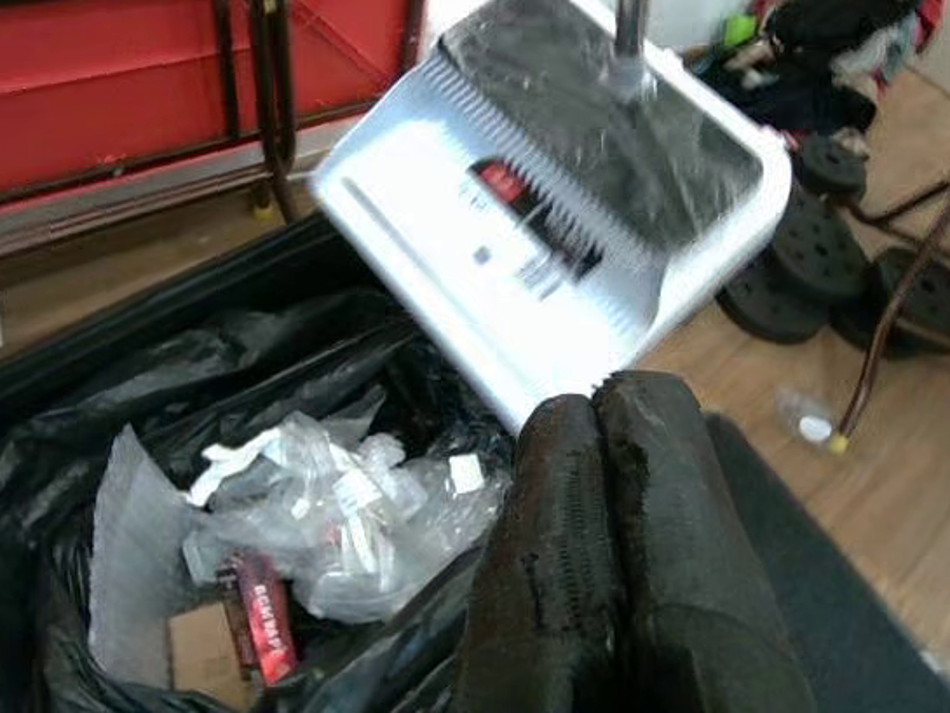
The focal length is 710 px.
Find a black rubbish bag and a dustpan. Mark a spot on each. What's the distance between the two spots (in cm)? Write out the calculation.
Black rubbish bag: at (229, 375), depth: about 59.9 cm
Dustpan: at (546, 190), depth: about 53.8 cm
Offset across the image: about 30.9 cm
Depth offset = 59.9 - 53.8 = 6.1 cm
Straight-line distance = sqrt(offset across the image^2 + depth offset^2) = sqrt(30.9^2 + 6.1^2) = 31.5 cm
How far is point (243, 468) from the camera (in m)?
0.605
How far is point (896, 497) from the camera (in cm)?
104.7
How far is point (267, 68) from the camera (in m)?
0.746
